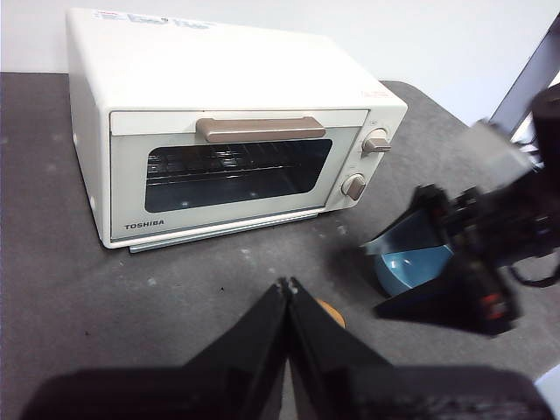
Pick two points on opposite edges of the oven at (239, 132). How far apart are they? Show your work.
Actual size ≈ 27.1 cm
Edges: (234, 25), (244, 229)
Apparent size = √((244 − 234)² + (229 − 25)²) = 204 px
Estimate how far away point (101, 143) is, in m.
0.35
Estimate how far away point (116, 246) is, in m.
0.44
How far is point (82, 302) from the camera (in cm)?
41.3
